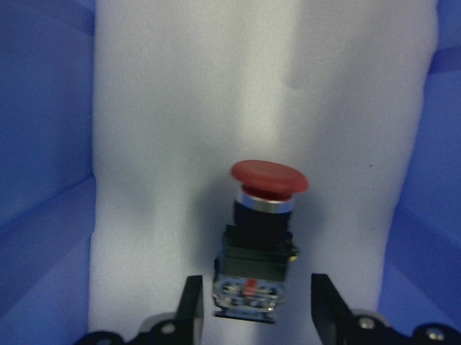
forward distance from fingertips along the approach axis to the red-capped button at column 266, row 180 ... 0.5 cm.
alignment offset from the gripper's centerline to the red-capped button at column 266, row 180 ... 0.5 cm right / 5.4 cm up.
